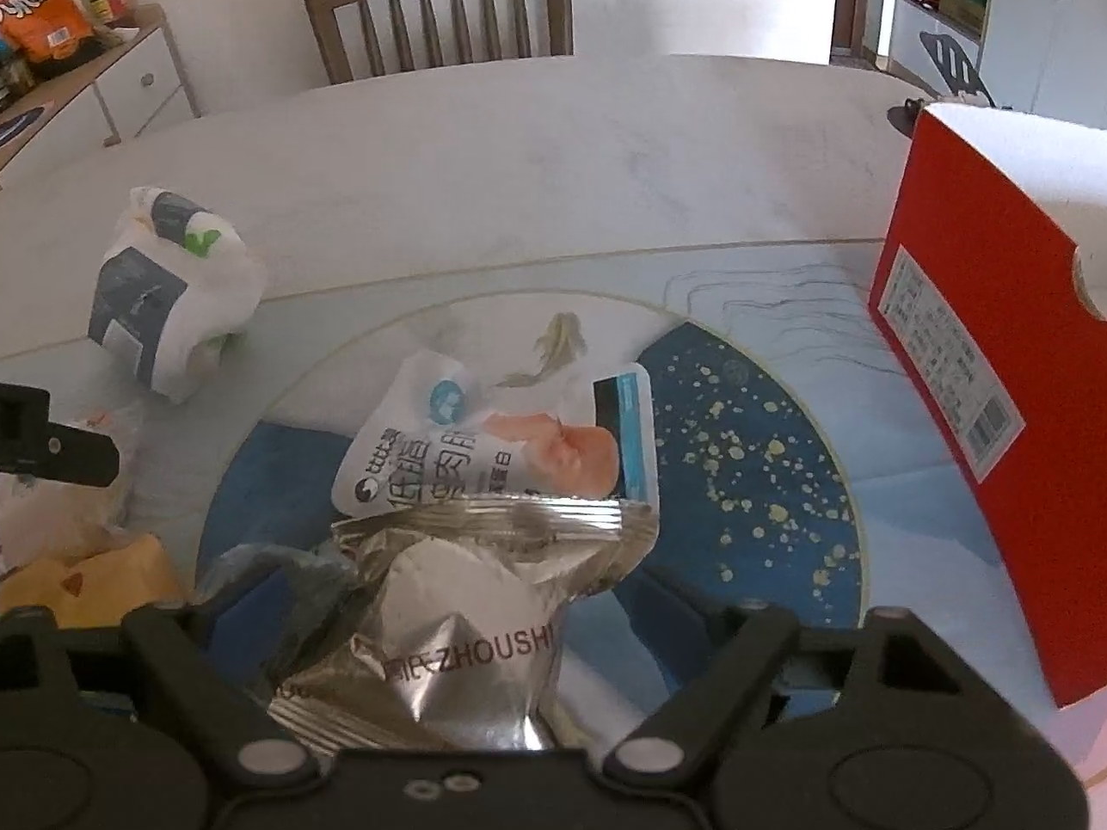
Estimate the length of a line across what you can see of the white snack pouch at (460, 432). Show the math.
True span ≈ 10.7 cm
Edges: (356, 435), (653, 429)
Span in the image = √((653 − 356)² + (435 − 429)²) = 297 px
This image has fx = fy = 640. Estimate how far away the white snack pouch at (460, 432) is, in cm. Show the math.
Depth = focal length × true span ÷ span in the image = 640 × 10.7 ÷ 297 = 23.1 cm
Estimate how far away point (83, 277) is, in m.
0.375
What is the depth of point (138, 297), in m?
0.259
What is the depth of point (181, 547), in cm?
23.2
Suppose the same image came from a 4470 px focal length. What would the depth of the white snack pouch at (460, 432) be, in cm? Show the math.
Depth = focal length × true span ÷ span in the image = 4470 × 10.7 ÷ 297 = 161.0 cm
